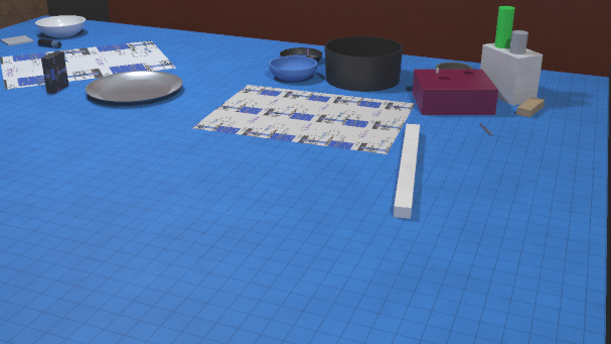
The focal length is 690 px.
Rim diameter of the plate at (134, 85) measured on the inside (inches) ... 6.1in
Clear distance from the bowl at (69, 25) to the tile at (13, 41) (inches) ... 1.1in
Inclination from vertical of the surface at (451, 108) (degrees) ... 0°
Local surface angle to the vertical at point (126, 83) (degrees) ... 88°
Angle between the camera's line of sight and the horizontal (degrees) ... 26°
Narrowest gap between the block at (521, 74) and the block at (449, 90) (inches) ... 0.3in
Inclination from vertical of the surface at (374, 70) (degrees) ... 3°
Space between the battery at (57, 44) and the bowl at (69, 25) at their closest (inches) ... 1.4in
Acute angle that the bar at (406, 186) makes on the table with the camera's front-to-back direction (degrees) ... 11°
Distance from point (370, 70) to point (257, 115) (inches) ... 8.6in
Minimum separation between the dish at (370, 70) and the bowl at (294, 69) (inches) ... 0.6in
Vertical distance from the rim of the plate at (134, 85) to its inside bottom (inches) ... 0.4in
